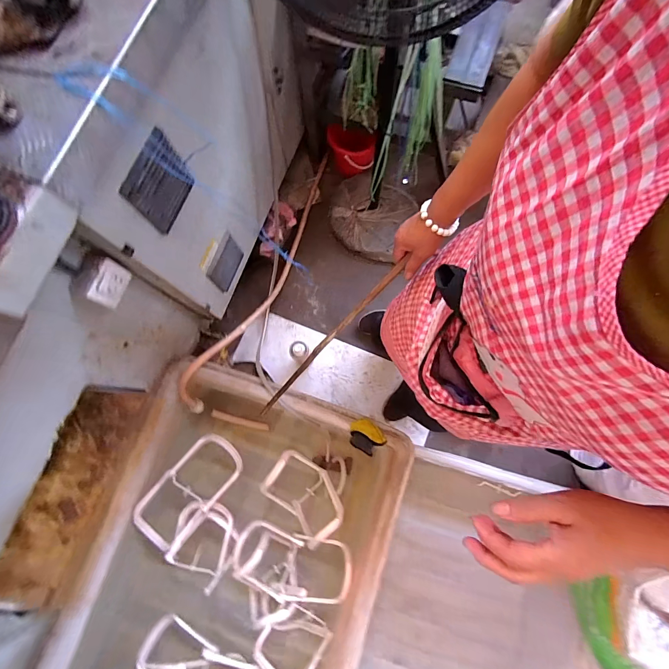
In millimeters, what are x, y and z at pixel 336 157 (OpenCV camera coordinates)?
(9, -798, 1485)

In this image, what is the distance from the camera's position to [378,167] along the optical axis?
109.1cm

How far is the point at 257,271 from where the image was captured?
129.5cm

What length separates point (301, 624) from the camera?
0.98 m

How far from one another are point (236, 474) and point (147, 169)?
0.85 metres

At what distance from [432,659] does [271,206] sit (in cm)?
162.6

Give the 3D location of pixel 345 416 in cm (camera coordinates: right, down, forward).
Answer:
(3.4, 25.2, 100.8)

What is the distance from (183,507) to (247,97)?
1.25 meters

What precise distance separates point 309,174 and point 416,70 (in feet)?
2.01

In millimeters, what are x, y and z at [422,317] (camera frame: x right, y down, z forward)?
(140, -27, 524)

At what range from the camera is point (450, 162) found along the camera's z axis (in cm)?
118.4

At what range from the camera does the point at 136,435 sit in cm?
101.2

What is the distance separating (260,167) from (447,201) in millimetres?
880

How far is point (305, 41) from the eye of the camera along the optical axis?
1.00 metres

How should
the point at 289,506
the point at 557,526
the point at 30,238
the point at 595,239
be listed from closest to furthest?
the point at 595,239 → the point at 557,526 → the point at 30,238 → the point at 289,506

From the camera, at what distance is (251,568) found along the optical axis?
97.3 centimetres

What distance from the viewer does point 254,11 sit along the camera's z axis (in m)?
0.82

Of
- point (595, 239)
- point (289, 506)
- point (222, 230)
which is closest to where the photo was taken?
point (595, 239)

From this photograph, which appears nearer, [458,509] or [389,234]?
[458,509]

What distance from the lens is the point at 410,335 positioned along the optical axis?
0.60 m

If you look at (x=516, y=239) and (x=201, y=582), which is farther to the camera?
(x=201, y=582)

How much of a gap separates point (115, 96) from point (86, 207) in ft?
0.59

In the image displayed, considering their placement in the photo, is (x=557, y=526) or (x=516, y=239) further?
(x=557, y=526)
